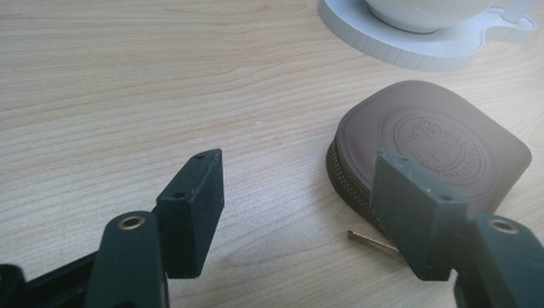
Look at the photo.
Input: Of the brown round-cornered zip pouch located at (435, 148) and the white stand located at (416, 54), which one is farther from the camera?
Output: The white stand
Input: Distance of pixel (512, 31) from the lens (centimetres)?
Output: About 30.6 cm
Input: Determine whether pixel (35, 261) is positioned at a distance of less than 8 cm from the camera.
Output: No
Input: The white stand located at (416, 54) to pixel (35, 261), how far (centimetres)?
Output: About 28.4 cm
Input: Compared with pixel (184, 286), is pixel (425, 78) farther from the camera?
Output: Yes
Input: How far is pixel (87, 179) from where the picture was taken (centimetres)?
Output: About 13.7 cm
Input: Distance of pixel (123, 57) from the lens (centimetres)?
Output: About 19.6 cm
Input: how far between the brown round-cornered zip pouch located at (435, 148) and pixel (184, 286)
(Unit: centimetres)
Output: About 14.0 cm
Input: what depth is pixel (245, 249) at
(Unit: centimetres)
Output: About 12.8 cm
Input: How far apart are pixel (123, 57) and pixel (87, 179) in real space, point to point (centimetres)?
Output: About 10.2 cm
